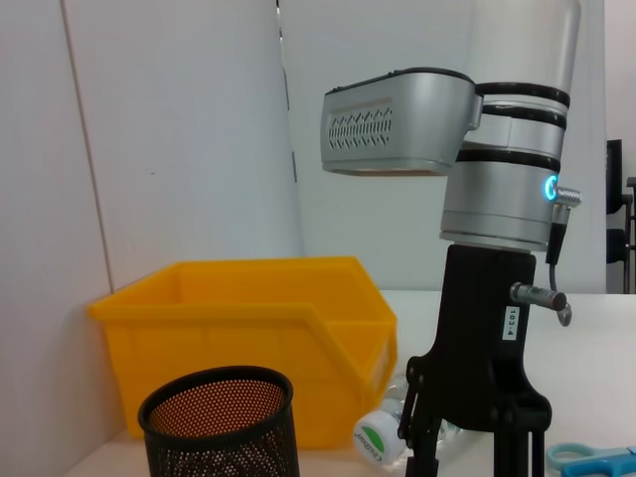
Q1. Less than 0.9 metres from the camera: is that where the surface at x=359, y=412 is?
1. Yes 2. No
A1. 1

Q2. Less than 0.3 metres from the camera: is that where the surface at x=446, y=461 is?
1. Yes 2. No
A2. 2

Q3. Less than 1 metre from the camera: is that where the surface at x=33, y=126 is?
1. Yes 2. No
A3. 1

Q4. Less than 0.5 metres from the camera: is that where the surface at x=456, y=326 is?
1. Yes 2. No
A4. 1

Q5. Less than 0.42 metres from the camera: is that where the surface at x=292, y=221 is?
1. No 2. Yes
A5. 1

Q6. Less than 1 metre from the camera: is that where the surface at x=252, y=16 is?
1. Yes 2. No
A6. 1

